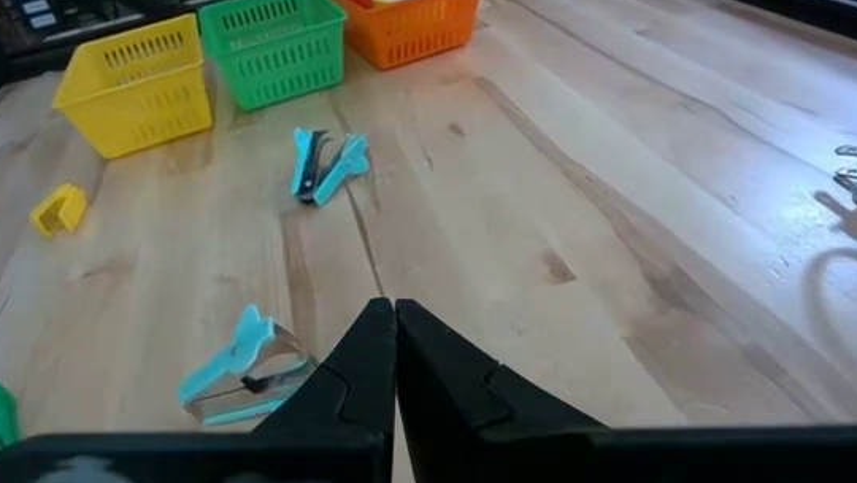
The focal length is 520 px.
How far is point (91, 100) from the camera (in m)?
0.366
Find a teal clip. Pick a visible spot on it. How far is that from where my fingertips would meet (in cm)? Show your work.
Where the fingertips would meet: at (405, 326), depth ~ 10.9 cm
Teal clip: at (316, 183), depth ~ 31.1 cm
Ahead = object depth - fingertip depth = 31.1 - 10.9 = 20.2 cm
Right of the fingertips ~ -3.3 cm
Down from the fingertips ~ -5.1 cm
Straight-line distance = sqrt(ahead**2 + right**2 + down**2) = sqrt(20.2**2 + (-3.3)**2 + (-5.1)**2) = 21.1 cm
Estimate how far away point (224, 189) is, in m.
0.342
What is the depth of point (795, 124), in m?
0.288
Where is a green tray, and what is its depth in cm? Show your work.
Position in the image: (281, 56)
Opposite edges: (215, 61), (343, 26)
Apparent size = sqrt((343 - 215)**2 + (61 - 26)**2) = 133 px
True size ~ 10.1 cm
Depth = focal length * true size / apparent size = 520 * 10.1 / 133 = 39.5 cm
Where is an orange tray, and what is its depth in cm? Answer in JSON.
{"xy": [400, 32], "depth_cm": 41.7}
